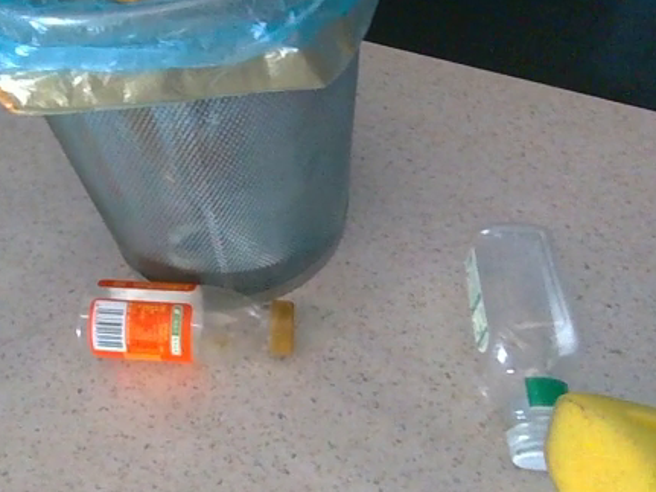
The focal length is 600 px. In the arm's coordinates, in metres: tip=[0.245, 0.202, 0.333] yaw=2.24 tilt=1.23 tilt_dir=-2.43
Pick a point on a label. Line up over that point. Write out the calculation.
Label: pixel (128, 329)
Going straight down, the gripper lands: below the picture
Gap right in the picture: about -0.116 m
Gap up in the picture: about 0.193 m
Picture right, in the arm's axes = (cos(yaw), sin(yaw)) = (cos(2.24), sin(2.24)) = (-0.620, 0.784)
Picture up, in the arm's axes = (-sin(yaw), cos(yaw)) = (-0.784, -0.620)
Move = gap right * picture right + gap up * picture up = -0.116 * (-0.620, 0.784) + 0.193 * (-0.784, -0.620) = (-0.079, -0.211) m
New position = tip + move = (0.245, 0.202) + (-0.079, -0.211) = (0.166, -0.009) m
Length of the move = sqrt((-0.079)^2 + (-0.211)^2) = 0.225 m
Lined up to begin with (within 0.02 m)? 0.225 >= 0.02, so no
